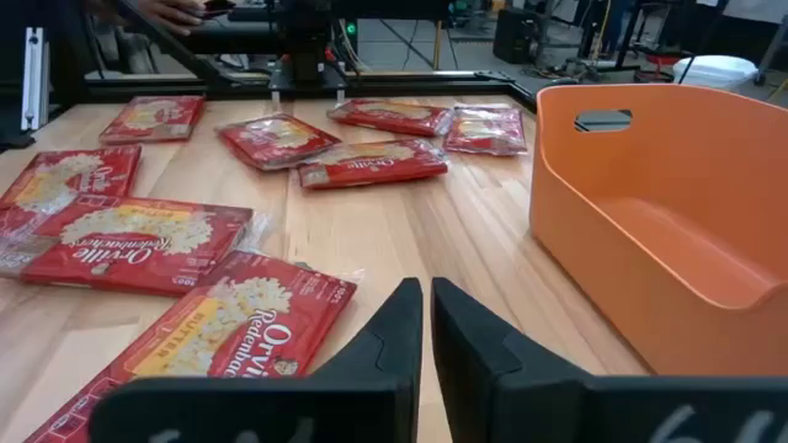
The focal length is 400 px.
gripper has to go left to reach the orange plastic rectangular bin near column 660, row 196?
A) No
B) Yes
A) No
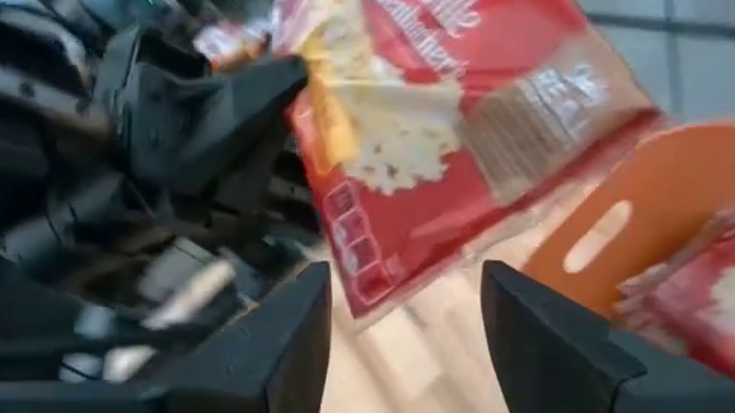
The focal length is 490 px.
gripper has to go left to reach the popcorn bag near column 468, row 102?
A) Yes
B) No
B) No
